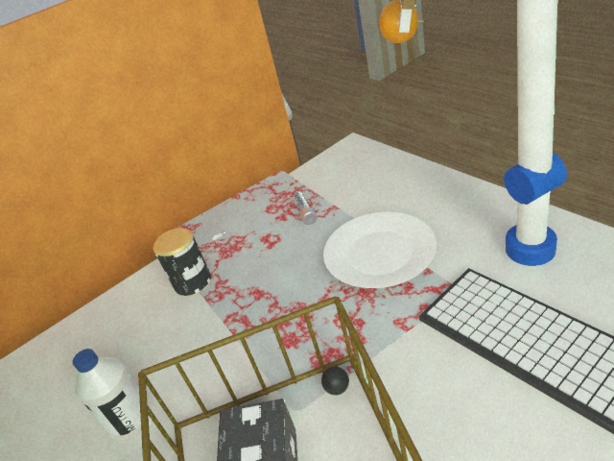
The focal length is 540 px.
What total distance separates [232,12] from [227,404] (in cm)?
97.0

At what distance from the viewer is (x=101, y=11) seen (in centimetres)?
114.0

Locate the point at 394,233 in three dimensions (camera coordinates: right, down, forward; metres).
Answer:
(0.164, 0.006, 1.003)

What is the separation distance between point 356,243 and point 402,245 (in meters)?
0.087

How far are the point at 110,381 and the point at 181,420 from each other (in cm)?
12.8

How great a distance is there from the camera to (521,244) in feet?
2.861

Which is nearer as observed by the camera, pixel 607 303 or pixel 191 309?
pixel 607 303

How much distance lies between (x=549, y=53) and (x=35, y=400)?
932 mm

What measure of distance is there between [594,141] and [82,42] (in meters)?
2.099

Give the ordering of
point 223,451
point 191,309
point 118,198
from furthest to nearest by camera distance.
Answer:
point 118,198
point 191,309
point 223,451

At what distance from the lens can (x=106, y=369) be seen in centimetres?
73.2

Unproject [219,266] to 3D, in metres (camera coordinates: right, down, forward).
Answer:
(-0.171, 0.070, 1.046)

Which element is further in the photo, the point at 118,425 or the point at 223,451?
the point at 118,425

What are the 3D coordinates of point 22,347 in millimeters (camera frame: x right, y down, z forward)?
(-526, 215, 990)

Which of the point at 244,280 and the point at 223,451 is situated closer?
the point at 223,451

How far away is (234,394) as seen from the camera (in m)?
0.775

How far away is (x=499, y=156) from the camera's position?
2397mm

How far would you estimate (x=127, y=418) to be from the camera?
0.762 metres

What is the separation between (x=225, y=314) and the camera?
3.086 ft

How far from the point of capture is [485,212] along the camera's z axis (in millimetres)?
1003

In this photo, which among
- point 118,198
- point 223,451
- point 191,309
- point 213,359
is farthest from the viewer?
point 118,198

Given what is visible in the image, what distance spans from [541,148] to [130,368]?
0.727m

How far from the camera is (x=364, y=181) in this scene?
1163 mm
